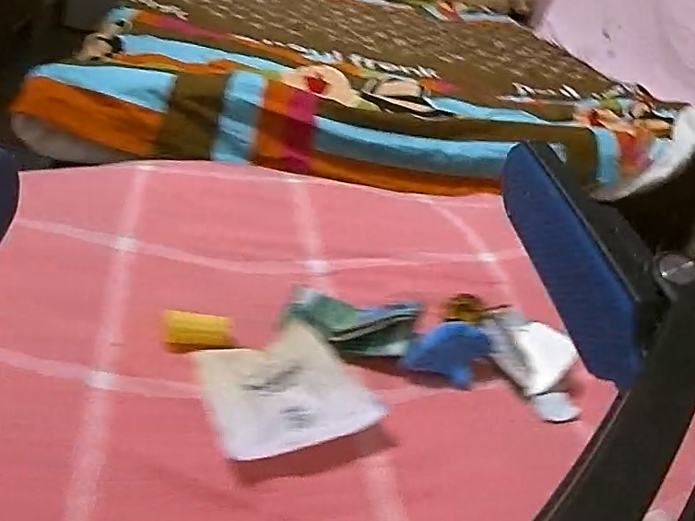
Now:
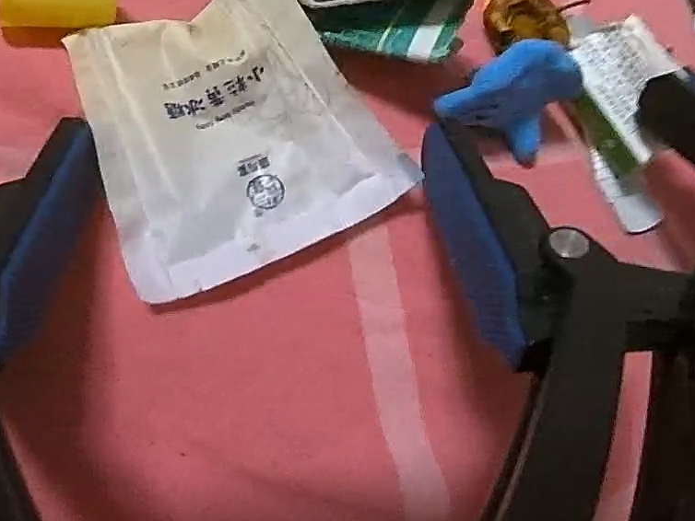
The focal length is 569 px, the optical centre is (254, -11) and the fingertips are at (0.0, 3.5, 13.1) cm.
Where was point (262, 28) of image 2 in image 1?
[301, 348]
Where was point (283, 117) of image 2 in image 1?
[310, 388]
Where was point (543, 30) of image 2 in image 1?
[477, 319]
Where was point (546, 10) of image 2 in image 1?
[479, 309]
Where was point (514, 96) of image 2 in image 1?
[442, 351]
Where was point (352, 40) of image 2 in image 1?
[352, 351]
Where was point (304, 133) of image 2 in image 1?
[322, 395]
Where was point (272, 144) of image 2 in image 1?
[303, 401]
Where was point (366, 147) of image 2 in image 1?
[356, 400]
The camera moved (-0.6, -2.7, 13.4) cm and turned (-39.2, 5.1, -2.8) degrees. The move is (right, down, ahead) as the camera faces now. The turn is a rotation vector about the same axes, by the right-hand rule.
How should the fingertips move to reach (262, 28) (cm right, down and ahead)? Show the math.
In image 1: (301, 348)
Lens distortion: too large to triangulate
Estimated depth ≈ 13.1 cm
Right of the camera = (x − centre x) × depth / focal length = (262 − 254) × 13.1 / 569 = 0.2 cm
Down from the camera = (y − centre y) × depth / focal length = (28 − (-11)) × 13.1 / 569 = 0.9 cm
From the fingertips = (right, down, depth) − fingertips = (0.2, 0.9, 13.1) − (0.0, 3.5, 13.1) = (0.2, -2.6, 0.0) cm
Is that point where the fingertips would close? no
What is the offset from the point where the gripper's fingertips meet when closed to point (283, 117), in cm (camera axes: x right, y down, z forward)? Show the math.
In image 1: (310, 388)
Lens distortion: too large to triangulate
Estimated depth ≈ 12.0 cm
Right of the camera = (x − centre x) × depth / focal length = (283 − 254) × 12.0 / 569 = 0.6 cm
Down from the camera = (y − centre y) × depth / focal length = (117 − (-11)) × 12.0 / 569 = 2.7 cm
From the fingertips = (right, down, depth) − fingertips = (0.6, 2.7, 12.0) − (0.0, 3.5, 13.1) = (0.6, -0.8, -1.1) cm
Is that point where the fingertips would close? yes
